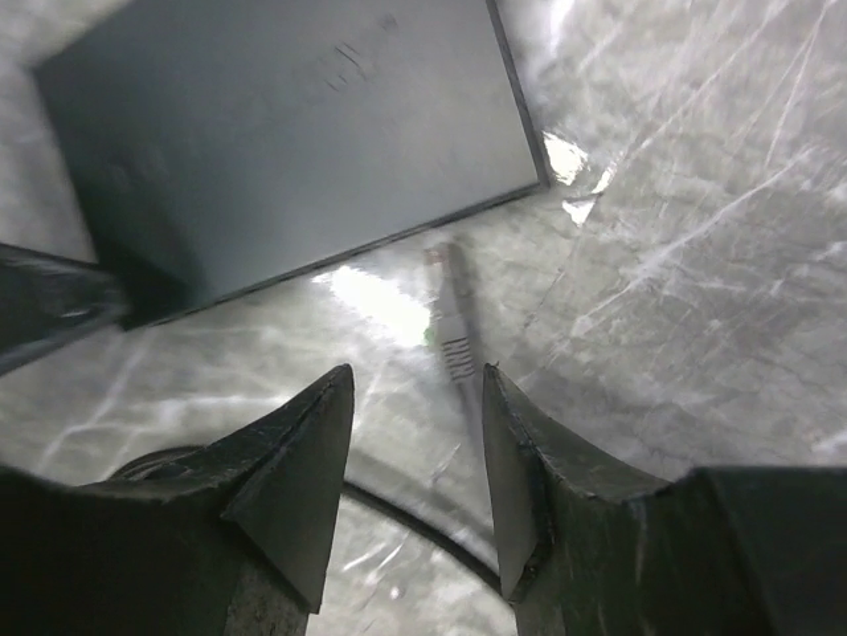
Q: What distance is the grey plug @ column 455, row 334 from the robot's fingertips, in cm?
A: 3.1 cm
